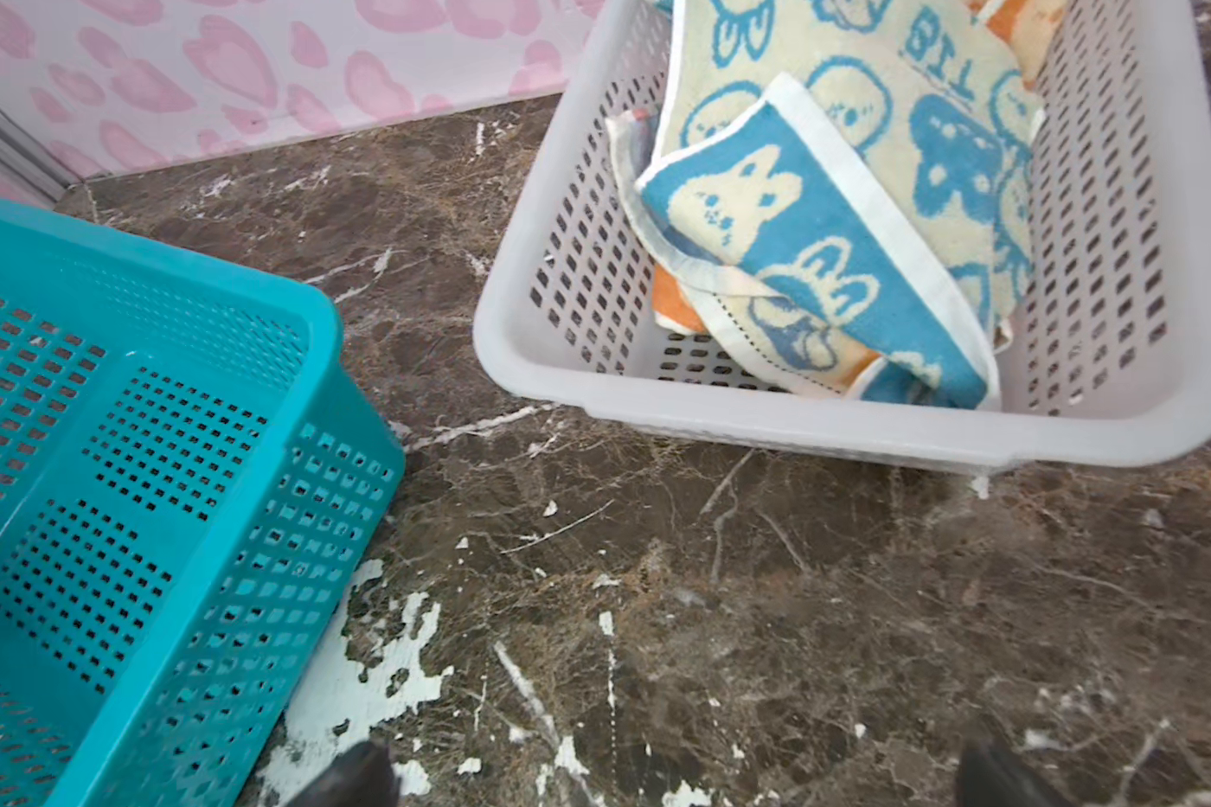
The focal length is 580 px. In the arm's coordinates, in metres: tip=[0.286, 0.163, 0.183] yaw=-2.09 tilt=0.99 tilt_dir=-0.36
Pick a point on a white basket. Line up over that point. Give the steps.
White basket: pixel (1121, 365)
Spot straight below the gripper: (765, 778)
Gap right in the picture: about 0.145 m
Gap up in the picture: about 0.121 m
Picture right, in the arm's axes = (cos(yaw), sin(yaw)) = (cos(-2.09), sin(-2.09)) = (-0.496, -0.868)
Picture up, in the arm's axes = (-sin(yaw), cos(yaw)) = (0.868, -0.496)
Move = gap right * picture right + gap up * picture up = 0.145 * (-0.496, -0.868) + 0.121 * (0.868, -0.496) = (0.033, -0.186) m
Goal = tip + move = (0.286, 0.163) + (0.033, -0.186) = (0.319, -0.023) m
Length of the move = sqrt(0.033^2 + (-0.186)^2) = 0.189 m
Already lined up (within 0.02 m)? 0.189 >= 0.02, so no
